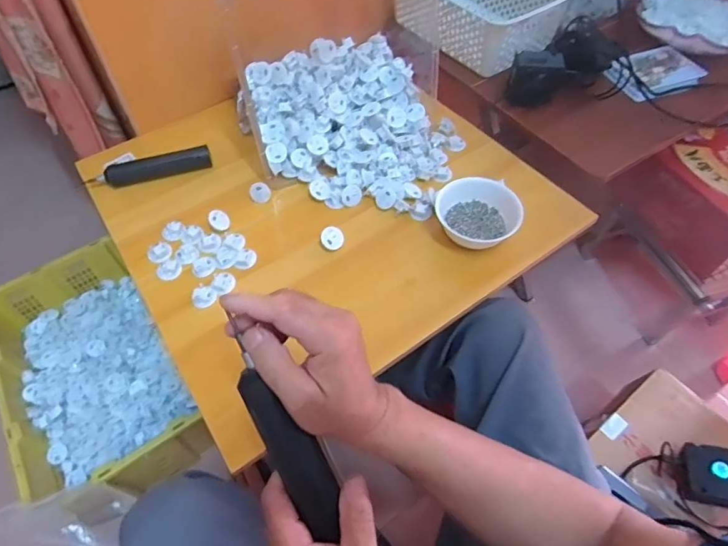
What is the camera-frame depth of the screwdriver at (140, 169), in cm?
76.4
